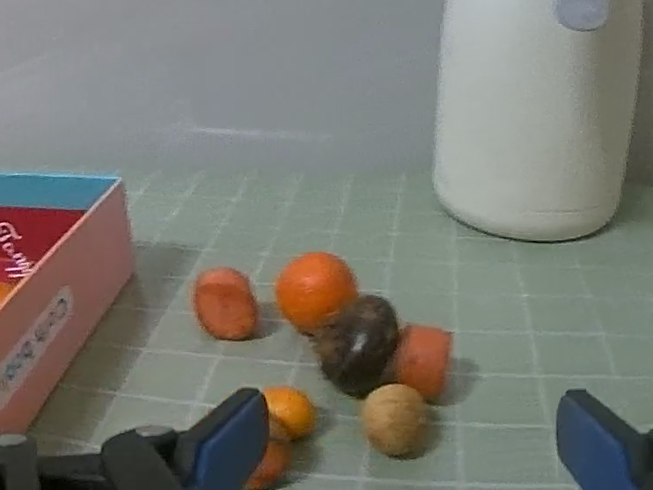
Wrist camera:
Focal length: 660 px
If a tool sweeps the tan nut at (398, 418) leftward in the camera image, does the tan nut at (398, 418) get closer to the small orange at (290, 410)?
yes
Would it be a mistake to describe the tan nut at (398, 418) as being to the right of the small orange at (290, 410) in this photo?
no
In image coordinates where y increases downward, which object has the bigger y value: the tan nut at (398, 418) or the dark brown fruit at (356, 344)?
the tan nut
